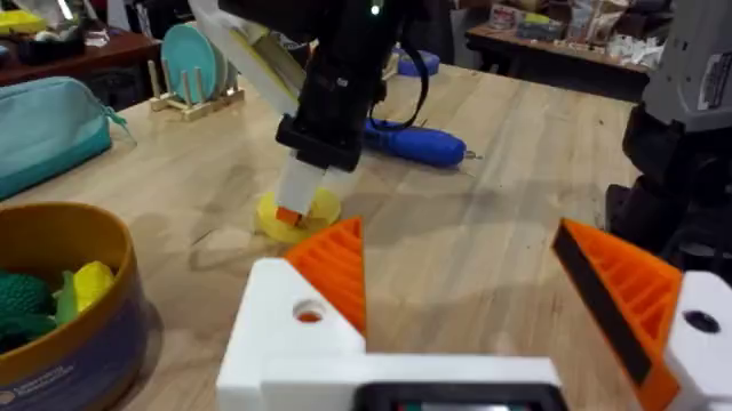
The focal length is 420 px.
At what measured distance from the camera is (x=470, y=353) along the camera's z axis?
33.0 cm

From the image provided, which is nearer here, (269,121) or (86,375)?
(86,375)

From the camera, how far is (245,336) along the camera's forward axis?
12.0cm

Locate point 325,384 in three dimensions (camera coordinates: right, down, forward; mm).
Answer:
(-9, 42, 100)

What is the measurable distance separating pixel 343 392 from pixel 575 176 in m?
0.558

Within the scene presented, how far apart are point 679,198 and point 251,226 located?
0.405 metres

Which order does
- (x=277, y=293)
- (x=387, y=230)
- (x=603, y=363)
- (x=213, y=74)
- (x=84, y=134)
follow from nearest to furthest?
1. (x=277, y=293)
2. (x=603, y=363)
3. (x=387, y=230)
4. (x=84, y=134)
5. (x=213, y=74)

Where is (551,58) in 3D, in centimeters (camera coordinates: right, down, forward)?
(78.4, -62.8, 172.8)

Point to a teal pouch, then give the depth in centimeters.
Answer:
(46, 119), 48.0 centimeters

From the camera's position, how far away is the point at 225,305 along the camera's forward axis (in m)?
0.355

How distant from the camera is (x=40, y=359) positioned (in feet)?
0.689

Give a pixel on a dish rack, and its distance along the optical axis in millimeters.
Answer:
(198, 111), 642 millimeters

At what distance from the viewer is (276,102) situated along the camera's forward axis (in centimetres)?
32.2

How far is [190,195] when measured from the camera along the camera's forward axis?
0.480m

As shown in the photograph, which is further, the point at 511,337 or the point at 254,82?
the point at 511,337

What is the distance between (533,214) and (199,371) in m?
0.386

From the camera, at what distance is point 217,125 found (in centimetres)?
63.2

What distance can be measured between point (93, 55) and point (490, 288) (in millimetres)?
1282

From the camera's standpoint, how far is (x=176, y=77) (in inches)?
25.99
